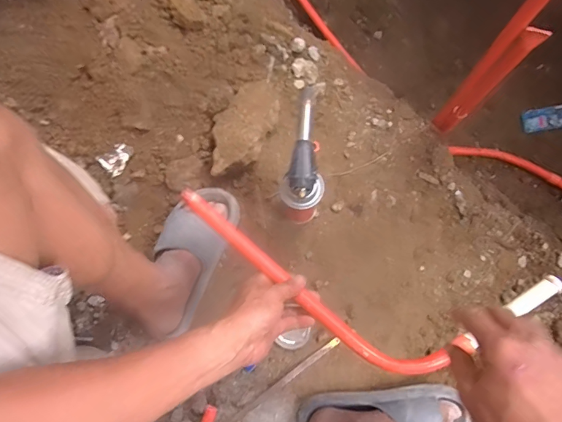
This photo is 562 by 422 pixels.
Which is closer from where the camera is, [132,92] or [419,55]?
[132,92]

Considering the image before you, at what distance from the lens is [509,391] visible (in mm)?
296

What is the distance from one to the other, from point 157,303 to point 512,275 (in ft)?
2.18

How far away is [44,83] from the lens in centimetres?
65.8

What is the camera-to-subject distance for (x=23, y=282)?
1.079 feet

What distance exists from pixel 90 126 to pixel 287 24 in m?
0.45

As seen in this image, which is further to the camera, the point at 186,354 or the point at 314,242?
the point at 314,242

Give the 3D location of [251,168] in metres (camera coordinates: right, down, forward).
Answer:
(-0.056, -0.080, 0.769)

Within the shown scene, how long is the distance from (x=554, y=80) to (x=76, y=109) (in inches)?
43.63

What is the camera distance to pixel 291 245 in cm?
76.1

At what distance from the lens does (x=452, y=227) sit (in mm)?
793

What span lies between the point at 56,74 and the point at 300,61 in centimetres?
44.3

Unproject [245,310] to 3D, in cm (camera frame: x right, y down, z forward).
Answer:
(-3.9, 11.0, 44.7)

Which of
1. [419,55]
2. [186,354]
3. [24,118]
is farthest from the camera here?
[419,55]

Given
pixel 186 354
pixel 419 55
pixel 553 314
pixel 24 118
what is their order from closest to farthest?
pixel 186 354
pixel 24 118
pixel 553 314
pixel 419 55

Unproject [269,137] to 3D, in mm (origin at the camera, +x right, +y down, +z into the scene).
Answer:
(-22, -144, 785)

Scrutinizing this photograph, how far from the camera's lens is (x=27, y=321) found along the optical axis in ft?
1.11

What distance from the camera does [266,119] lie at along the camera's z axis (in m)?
0.76

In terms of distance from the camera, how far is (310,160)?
0.55 m

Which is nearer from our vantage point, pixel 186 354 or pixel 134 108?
pixel 186 354

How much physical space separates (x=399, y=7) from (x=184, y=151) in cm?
77.8

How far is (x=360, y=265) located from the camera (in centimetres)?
76.1

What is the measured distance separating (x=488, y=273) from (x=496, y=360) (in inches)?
20.74
